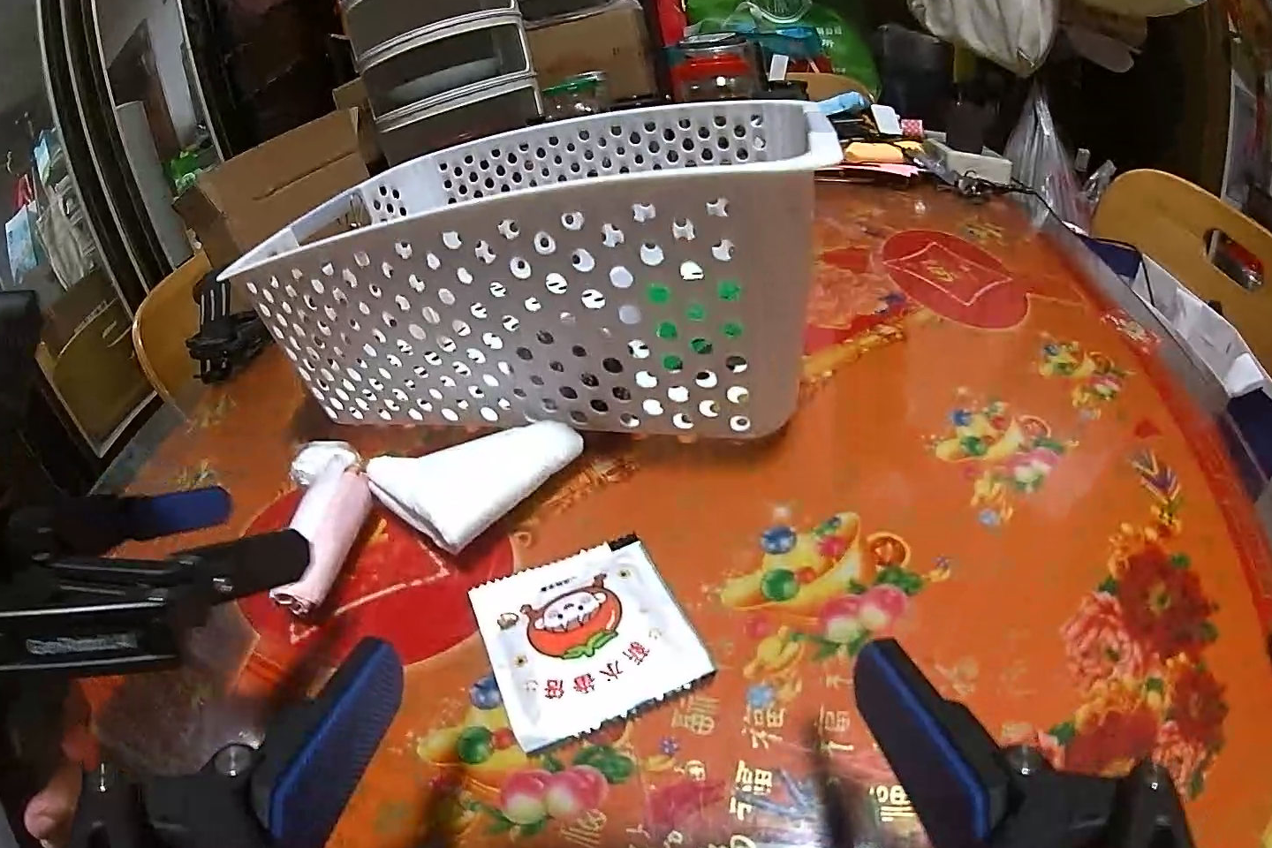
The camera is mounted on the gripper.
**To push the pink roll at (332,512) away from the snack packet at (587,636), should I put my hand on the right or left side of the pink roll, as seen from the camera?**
right

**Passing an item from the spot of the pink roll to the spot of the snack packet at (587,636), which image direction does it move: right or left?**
right

